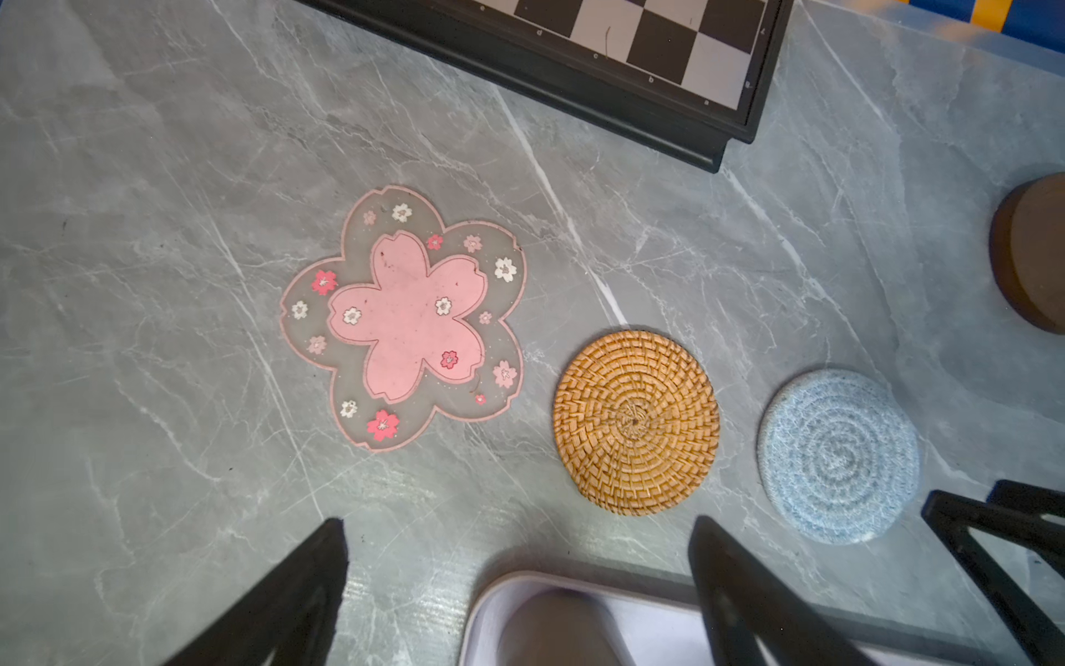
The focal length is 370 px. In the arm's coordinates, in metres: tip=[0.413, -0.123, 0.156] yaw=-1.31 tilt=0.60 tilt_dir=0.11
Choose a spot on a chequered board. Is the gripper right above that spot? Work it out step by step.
Chequered board: at (682, 40)
Spot straight below the gripper: (499, 441)
Gap right in the picture ~ 0.109 m
Gap up in the picture ~ 0.227 m
Picture right, in the arm's axes = (cos(yaw), sin(yaw)) = (cos(-1.31), sin(-1.31)) = (0.258, -0.966)
Picture up, in the arm's axes = (-sin(yaw), cos(yaw)) = (0.966, 0.258)
Move = gap right * picture right + gap up * picture up = 0.109 * (0.258, -0.966) + 0.227 * (0.966, 0.258) = (0.247, -0.047) m
Target = tip + move = (0.413, -0.123) + (0.247, -0.047) = (0.660, -0.170) m
Distance to move = sqrt(0.247**2 + (-0.047)**2) = 0.251 m
Lined up (within 0.02 m)? 0.251 >= 0.02, so no
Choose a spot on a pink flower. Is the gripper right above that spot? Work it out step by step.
Pink flower: at (383, 426)
Spot straight below the gripper: (499, 441)
Gap right in the picture ~ -0.072 m
Gap up in the picture ~ 0.011 m
Picture right, in the arm's axes = (cos(yaw), sin(yaw)) = (cos(-1.31), sin(-1.31)) = (0.258, -0.966)
Picture up, in the arm's axes = (-sin(yaw), cos(yaw)) = (0.966, 0.258)
Move = gap right * picture right + gap up * picture up = -0.072 * (0.258, -0.966) + 0.011 * (0.966, 0.258) = (-0.008, 0.072) m
Target = tip + move = (0.413, -0.123) + (-0.008, 0.072) = (0.405, -0.051) m
Distance to move = sqrt((-0.008)**2 + 0.072**2) = 0.072 m
Lined up (within 0.02 m)? 0.072 >= 0.02, so no
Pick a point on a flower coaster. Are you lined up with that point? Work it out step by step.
Flower coaster: at (394, 313)
Spot straight below the gripper: (499, 441)
Gap right in the picture ~ -0.067 m
Gap up in the picture ~ 0.076 m
Picture right, in the arm's axes = (cos(yaw), sin(yaw)) = (cos(-1.31), sin(-1.31)) = (0.258, -0.966)
Picture up, in the arm's axes = (-sin(yaw), cos(yaw)) = (0.966, 0.258)
Move = gap right * picture right + gap up * picture up = -0.067 * (0.258, -0.966) + 0.076 * (0.966, 0.258) = (0.056, 0.084) m
Target = tip + move = (0.413, -0.123) + (0.056, 0.084) = (0.469, -0.039) m
Distance to move = sqrt(0.056**2 + 0.084**2) = 0.101 m
Lined up (within 0.02 m)? 0.101 >= 0.02, so no
